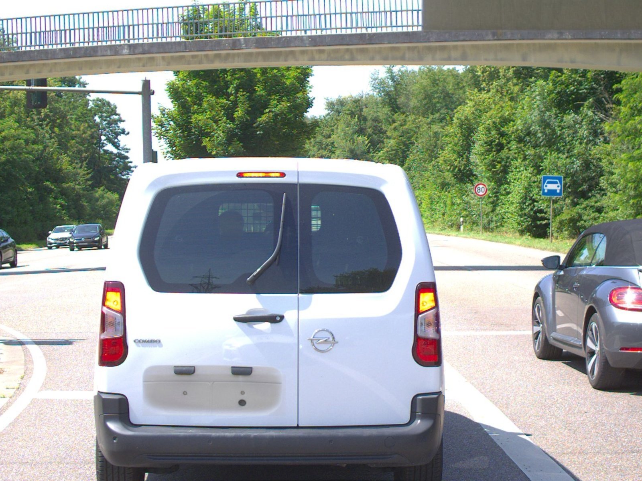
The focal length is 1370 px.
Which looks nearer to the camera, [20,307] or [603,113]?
[20,307]

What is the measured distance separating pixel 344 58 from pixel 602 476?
99.4 feet

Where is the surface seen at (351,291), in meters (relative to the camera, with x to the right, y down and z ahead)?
(0.15, 0.25, 6.66)

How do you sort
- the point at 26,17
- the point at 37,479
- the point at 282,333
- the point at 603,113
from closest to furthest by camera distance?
1. the point at 282,333
2. the point at 37,479
3. the point at 26,17
4. the point at 603,113

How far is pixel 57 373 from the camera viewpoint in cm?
1292

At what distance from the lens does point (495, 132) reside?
7153 centimetres

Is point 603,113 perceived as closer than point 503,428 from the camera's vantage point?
No

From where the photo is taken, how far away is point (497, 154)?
71634 millimetres

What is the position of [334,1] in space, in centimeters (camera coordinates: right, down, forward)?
(37, -633, 3664)

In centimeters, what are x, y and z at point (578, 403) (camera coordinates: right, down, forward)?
(207, 130, 1104)

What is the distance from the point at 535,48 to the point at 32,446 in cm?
2897

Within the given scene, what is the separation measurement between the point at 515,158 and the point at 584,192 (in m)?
13.5

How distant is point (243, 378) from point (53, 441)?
2967 millimetres

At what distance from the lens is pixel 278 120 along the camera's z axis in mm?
47824

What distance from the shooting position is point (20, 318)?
2025 cm

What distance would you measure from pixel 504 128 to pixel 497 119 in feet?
2.20

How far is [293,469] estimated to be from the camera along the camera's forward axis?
6.52 m

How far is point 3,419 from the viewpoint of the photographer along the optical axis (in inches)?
397

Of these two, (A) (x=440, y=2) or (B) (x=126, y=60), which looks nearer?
(A) (x=440, y=2)

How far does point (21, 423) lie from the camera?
992cm

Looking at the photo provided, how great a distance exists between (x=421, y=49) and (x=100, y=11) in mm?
9187

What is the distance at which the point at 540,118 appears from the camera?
59.6 meters

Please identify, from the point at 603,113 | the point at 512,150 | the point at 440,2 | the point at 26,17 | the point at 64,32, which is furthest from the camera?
the point at 512,150
